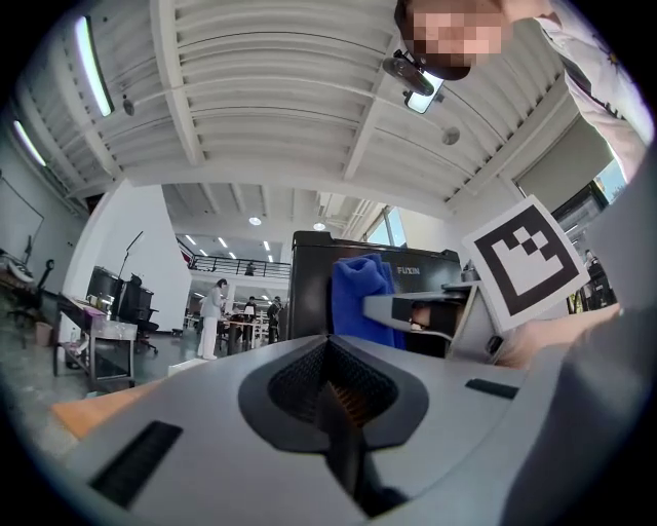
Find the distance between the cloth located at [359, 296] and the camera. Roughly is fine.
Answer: 18 centimeters.
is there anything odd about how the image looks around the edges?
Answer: yeah, fisheye distortion with dark corners
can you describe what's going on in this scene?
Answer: it's a big indoor workspace with a white beamed ceiling, seen from low down past a grey gripper. a black case with a blue cloth hanging on it sits just ahead, and someone is leaning in from the right. further back there are office chairs, tables and a few people standing around.
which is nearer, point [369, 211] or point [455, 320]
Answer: Point [455, 320].
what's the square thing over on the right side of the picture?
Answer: it's a white board with a black and white fiducial marker printed on it.
